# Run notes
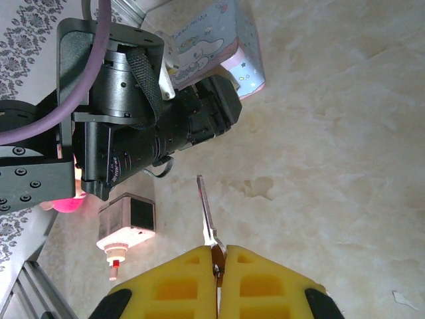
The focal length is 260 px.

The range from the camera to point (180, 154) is 16.5in.
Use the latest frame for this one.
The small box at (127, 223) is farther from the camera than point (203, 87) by 2.8in.
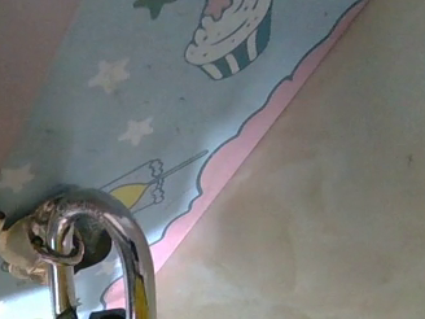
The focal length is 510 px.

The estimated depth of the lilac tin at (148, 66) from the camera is 3.0in.
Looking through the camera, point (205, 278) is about 4.9in away.
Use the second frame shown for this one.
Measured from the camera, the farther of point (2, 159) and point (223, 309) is point (223, 309).
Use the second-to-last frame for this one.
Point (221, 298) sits 2.4in from the camera.
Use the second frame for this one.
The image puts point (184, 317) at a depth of 5.1in.
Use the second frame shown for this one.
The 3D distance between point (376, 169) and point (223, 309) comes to 1.9in.
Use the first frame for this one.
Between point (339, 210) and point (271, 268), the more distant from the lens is point (339, 210).
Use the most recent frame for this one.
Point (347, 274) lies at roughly 4.1in from the camera.
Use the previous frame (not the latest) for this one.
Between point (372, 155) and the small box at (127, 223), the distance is 11.8in.
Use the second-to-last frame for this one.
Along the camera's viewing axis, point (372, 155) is 9.6in out.
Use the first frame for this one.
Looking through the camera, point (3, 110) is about 7.3in away.
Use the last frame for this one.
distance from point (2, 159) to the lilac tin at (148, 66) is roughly 1.0in
